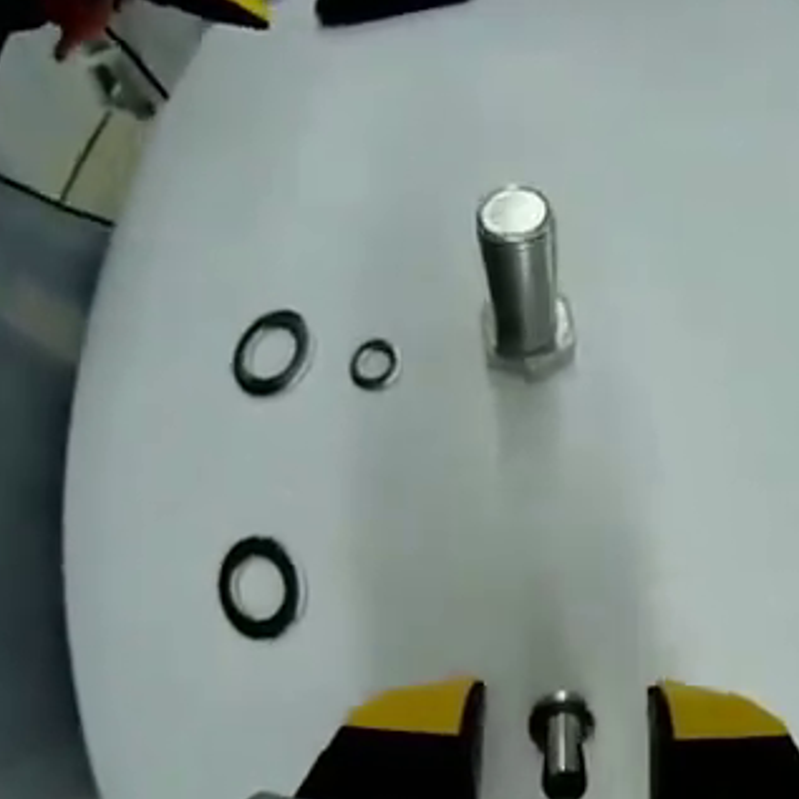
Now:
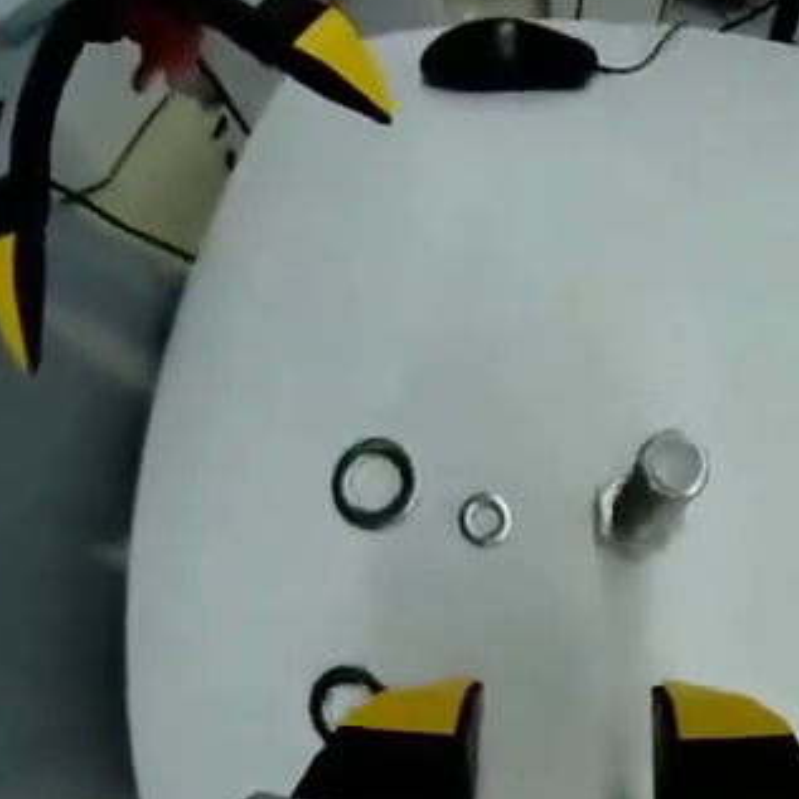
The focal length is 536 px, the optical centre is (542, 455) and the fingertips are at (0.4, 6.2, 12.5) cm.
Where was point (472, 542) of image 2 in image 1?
[363, 386]
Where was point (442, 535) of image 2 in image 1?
[336, 386]
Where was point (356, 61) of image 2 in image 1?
out of view
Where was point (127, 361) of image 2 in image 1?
[58, 318]
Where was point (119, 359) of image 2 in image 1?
[51, 320]
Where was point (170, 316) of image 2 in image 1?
[96, 271]
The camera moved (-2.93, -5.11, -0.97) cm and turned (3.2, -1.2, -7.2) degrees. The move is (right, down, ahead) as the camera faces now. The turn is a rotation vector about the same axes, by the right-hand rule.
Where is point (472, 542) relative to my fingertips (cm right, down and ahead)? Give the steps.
In image 1: (363, 386)
Lens distortion: small
Without the rotation = (363, 386) rotated by (-3.2, 1.2, 7.2) degrees = (385, 396)
Parallax in y = 396 - 542 = -146 px
Pixels from centre = 396 - 455 = -59 px
Depth = (focal length * move down - pixels from centre * move ahead) / parallax = (536 * (-5.11) - (-59) * (-0.97)) / (-146) = (-2738.96 - 57.23) / (-146) = -2796.19 / (-146) = 19.2 cm
Right of the camera = (x - centre x) * depth / focal length = (472 - 542) * 19.2 / 536 = -2.5 cm
Down from the camera = (y - centre y) * depth / focal length = (542 - 455) * 19.2 / 536 = 3.1 cm
From the fingertips = (right, down, depth) - fingertips = (-2.5, 3.1, 19.2) - (0.4, 6.2, 12.5) = (-2.9, -3.1, 6.7) cm
Would the fingertips close on that exact spot? no
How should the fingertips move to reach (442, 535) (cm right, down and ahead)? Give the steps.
In image 1: (336, 386)
Lens distortion: small
Without the rotation = (336, 386) rotated by (-3.2, 1.2, 7.2) degrees = (358, 392)
Parallax in y = 392 - 535 = -143 px
Pixels from centre = 392 - 455 = -63 px
Depth = (focal length * move down - pixels from centre * move ahead) / parallax = (536 * (-5.11) - (-63) * (-0.97)) / (-143) = (-2738.96 - 61.11) / (-143) = -2800.07 / (-143) = 19.6 cm
Right of the camera = (x - centre x) * depth / focal length = (442 - 542) * 19.6 / 536 = -3.7 cm
Down from the camera = (y - centre y) * depth / focal length = (535 - 455) * 19.6 / 536 = 2.9 cm
From the fingertips = (right, down, depth) - fingertips = (-3.7, 2.9, 19.6) - (0.4, 6.2, 12.5) = (-4.1, -3.3, 7.1) cm
Would the fingertips close on that exact spot? no
